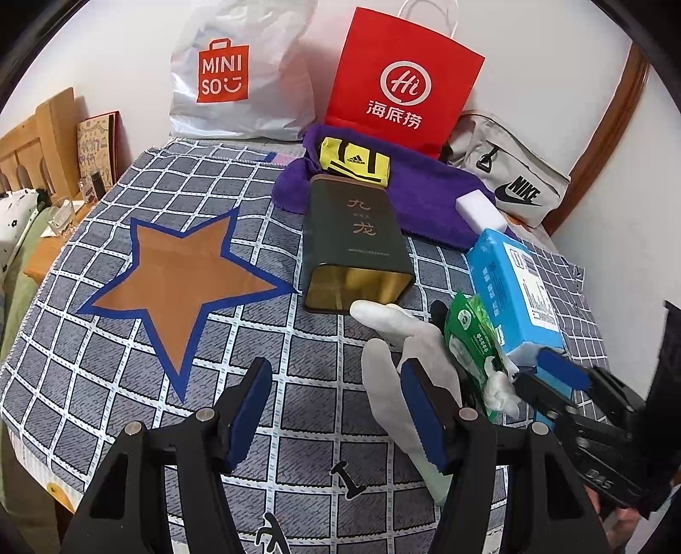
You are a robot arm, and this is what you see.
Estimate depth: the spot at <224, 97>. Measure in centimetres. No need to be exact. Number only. 27
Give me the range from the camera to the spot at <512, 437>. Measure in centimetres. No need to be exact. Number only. 6
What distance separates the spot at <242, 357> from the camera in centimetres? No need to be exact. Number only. 18
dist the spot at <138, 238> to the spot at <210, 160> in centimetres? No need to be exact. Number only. 17
